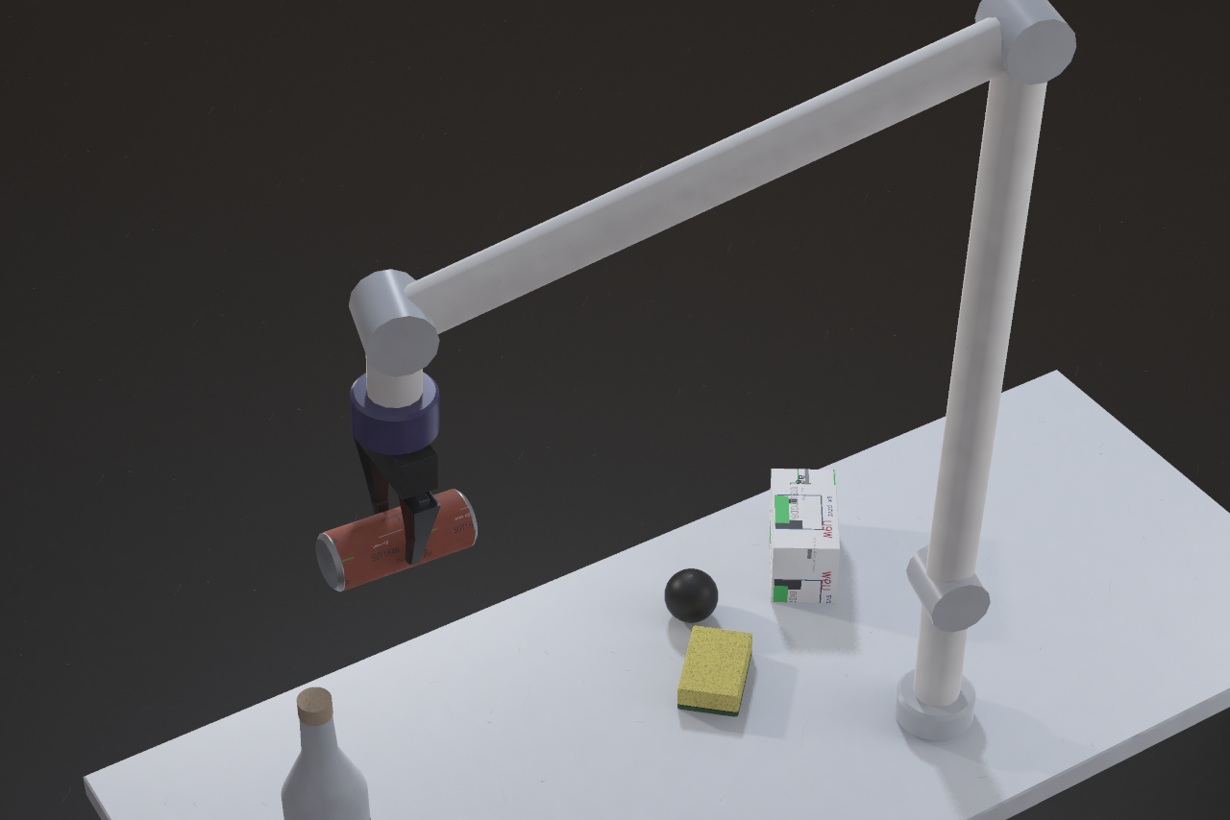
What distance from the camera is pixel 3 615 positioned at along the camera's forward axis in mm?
3727

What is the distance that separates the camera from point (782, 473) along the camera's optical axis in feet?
8.92

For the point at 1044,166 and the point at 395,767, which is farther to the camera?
the point at 1044,166

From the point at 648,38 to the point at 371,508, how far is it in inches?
57.31

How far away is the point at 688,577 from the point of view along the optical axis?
2626 millimetres

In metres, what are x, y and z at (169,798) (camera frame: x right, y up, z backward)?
(-0.434, -0.379, -2.468)

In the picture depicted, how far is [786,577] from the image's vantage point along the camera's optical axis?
2.65m

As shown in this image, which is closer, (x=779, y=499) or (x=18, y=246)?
(x=779, y=499)

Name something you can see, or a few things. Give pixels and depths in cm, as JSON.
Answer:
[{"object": "box", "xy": [803, 536], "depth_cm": 264.3}, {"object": "can", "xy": [386, 542], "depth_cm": 216.4}]

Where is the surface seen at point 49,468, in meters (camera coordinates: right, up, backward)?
(-0.889, -0.091, -3.983)

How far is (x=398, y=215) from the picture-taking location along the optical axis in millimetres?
4513

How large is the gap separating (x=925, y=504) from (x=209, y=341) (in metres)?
1.77

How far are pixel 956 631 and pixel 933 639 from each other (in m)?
0.03

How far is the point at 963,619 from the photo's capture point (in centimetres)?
242.6

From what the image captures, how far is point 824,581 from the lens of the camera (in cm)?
265.6

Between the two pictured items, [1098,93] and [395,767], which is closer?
[395,767]

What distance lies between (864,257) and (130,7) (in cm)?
164.8

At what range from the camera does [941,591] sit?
2.40m
